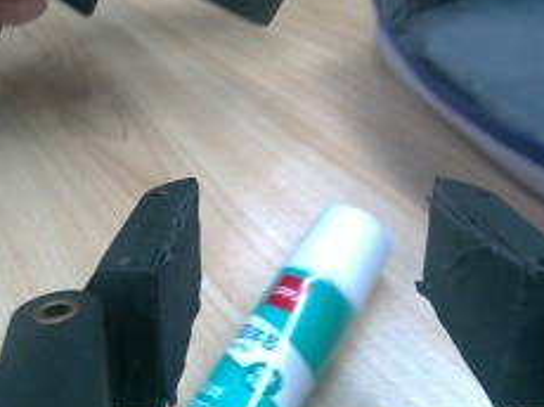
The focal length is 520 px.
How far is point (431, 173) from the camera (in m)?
0.191
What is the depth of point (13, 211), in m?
0.202
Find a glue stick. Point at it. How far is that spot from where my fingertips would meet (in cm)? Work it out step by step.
Where the fingertips would meet: at (311, 218), depth ≈ 11.2 cm
Glue stick: at (280, 346), depth ≈ 12.9 cm
Ahead = object depth − fingertip depth = 12.9 − 11.2 = 1.7 cm
Right of the fingertips ≈ -0.7 cm
Down from the fingertips ≈ 3.3 cm
Distance = √(ahead² + right² + down²) = √(1.7² + (-0.7)² + 3.3²) = 3.8 cm
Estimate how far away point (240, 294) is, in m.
0.166
